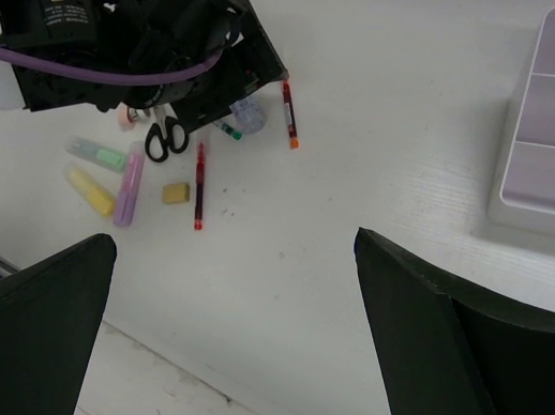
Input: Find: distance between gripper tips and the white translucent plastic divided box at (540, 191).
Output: Around 38.0 centimeters
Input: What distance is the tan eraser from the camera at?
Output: Around 53.2 centimeters
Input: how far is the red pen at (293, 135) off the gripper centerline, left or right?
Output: Right by 6.0 centimeters
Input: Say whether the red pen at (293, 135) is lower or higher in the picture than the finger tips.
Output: Higher
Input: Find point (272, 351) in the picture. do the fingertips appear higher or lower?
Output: Higher
